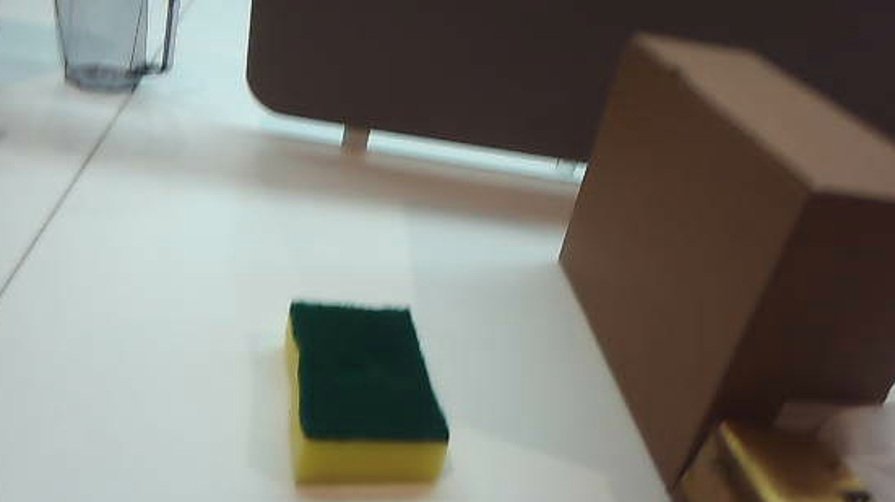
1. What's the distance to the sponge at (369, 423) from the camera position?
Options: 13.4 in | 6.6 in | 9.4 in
13.4 in
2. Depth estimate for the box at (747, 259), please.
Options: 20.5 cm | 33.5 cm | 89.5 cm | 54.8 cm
33.5 cm
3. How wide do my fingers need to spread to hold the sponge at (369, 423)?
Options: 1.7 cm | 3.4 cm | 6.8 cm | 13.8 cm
6.8 cm
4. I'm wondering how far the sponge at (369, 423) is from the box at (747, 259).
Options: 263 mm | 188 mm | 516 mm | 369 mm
188 mm
